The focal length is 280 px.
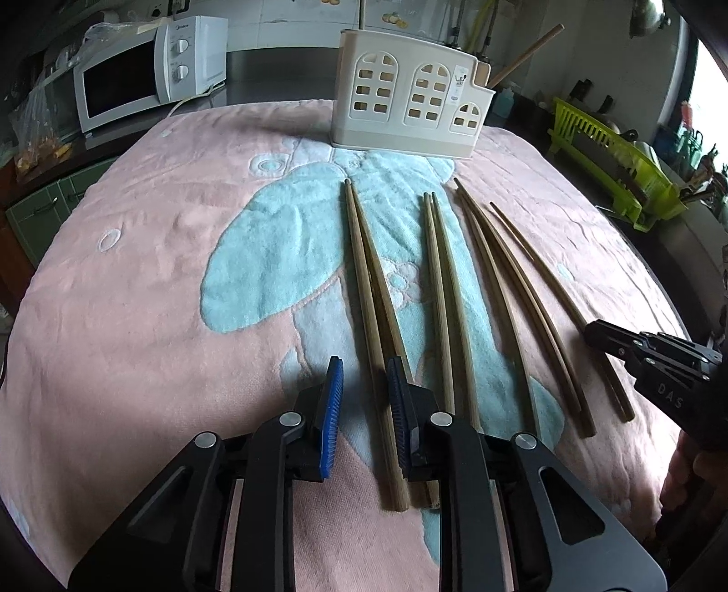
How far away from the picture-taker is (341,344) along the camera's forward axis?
0.464 feet

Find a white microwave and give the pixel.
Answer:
(146, 78)

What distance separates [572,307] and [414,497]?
18.7cm

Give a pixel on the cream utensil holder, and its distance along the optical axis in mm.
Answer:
(412, 114), 269 mm

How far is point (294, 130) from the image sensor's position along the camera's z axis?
1.035 ft

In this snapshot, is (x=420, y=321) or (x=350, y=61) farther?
(x=350, y=61)

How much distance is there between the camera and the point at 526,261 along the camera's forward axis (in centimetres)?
21.2

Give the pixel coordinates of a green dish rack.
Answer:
(614, 155)

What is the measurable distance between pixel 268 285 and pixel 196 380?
0.068 metres

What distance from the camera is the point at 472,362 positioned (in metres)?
0.146

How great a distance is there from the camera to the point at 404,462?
0.218 ft

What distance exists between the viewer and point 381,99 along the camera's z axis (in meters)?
0.251

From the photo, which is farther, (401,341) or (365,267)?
(365,267)

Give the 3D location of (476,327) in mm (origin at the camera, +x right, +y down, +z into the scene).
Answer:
(66, 20, 161)

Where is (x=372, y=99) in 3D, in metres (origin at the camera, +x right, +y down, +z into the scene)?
(0.006, -0.210, 0.251)

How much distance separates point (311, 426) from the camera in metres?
0.076

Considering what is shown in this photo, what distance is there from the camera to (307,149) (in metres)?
0.279

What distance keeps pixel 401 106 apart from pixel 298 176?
0.476ft

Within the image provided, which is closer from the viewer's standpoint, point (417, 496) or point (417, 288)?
point (417, 496)

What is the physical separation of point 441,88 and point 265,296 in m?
0.287
